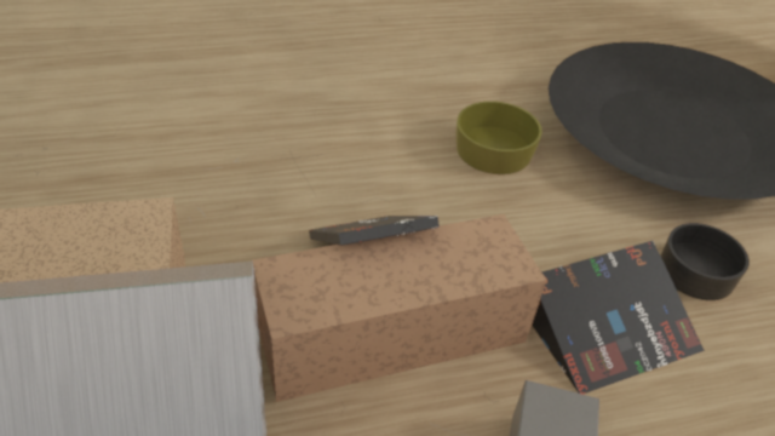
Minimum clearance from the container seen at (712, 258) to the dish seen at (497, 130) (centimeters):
9.1
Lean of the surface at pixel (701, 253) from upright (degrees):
90
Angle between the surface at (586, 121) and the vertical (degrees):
64
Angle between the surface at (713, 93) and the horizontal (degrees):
25
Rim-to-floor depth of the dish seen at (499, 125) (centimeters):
1.7
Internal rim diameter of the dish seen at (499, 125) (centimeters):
4.8
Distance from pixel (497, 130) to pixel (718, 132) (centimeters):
14.8
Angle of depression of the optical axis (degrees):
43
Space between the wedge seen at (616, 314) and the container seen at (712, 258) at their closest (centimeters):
1.1
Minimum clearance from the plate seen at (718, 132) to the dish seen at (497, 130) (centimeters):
1.2
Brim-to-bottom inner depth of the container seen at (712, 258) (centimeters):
1.3
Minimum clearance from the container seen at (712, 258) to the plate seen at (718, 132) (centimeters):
1.9
